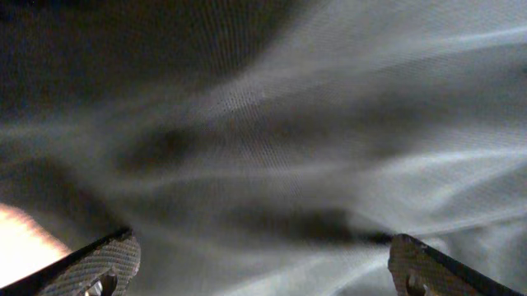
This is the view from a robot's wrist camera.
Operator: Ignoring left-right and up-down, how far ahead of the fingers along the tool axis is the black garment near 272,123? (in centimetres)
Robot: approximately 2.0 cm
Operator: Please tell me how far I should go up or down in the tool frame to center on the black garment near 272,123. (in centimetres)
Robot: 3.8 cm up
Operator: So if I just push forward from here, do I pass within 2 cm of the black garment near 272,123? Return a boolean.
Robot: false
